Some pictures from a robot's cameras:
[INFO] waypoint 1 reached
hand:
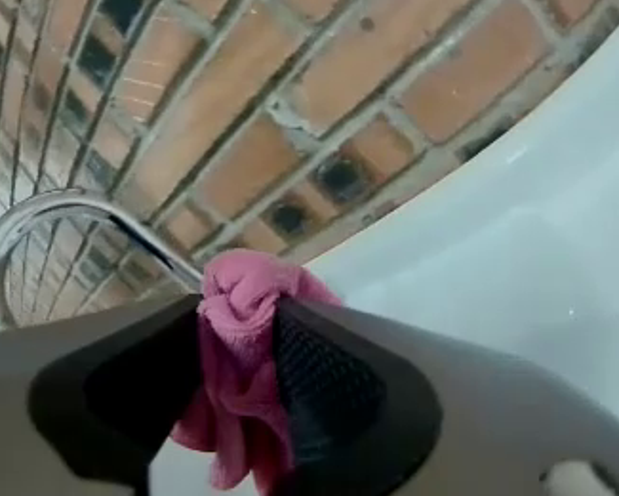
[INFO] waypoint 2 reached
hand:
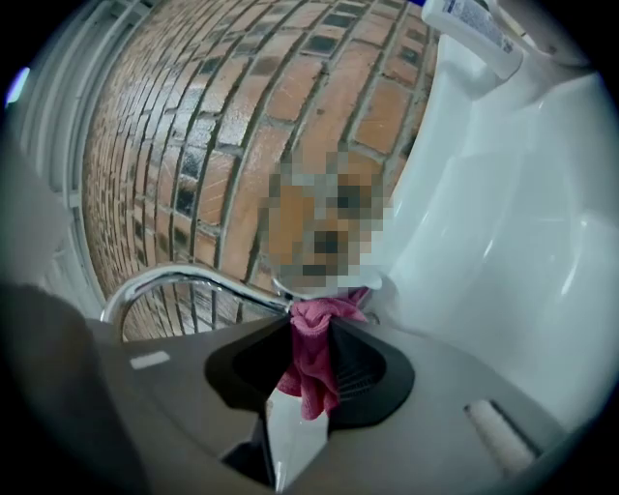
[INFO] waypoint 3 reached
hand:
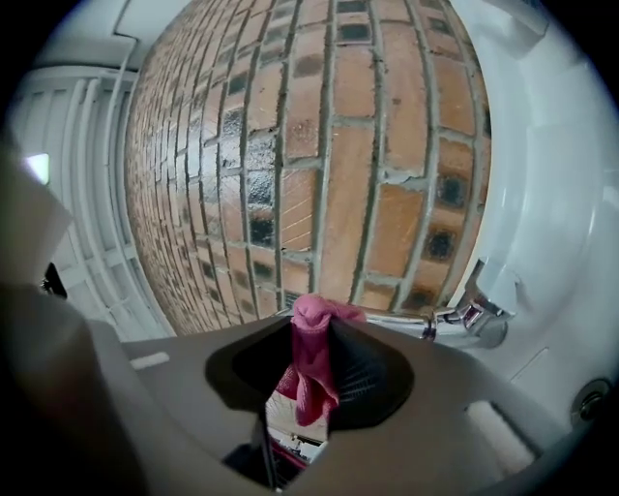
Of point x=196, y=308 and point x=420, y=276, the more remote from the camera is point x=196, y=308.
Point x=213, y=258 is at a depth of 29.1 centimetres.
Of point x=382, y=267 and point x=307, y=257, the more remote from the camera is point x=307, y=257.
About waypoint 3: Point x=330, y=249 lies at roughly 19.2 centimetres from the camera.
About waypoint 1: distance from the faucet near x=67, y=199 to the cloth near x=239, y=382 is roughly 18.0 centimetres
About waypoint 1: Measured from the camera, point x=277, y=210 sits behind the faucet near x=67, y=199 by 9.6 centimetres.
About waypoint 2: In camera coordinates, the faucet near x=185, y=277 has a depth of 13.3 centimetres.
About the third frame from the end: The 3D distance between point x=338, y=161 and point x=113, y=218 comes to 18.6 centimetres.
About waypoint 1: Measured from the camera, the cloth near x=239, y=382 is 11.8 centimetres away.
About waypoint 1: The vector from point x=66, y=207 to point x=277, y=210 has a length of 17.9 centimetres.
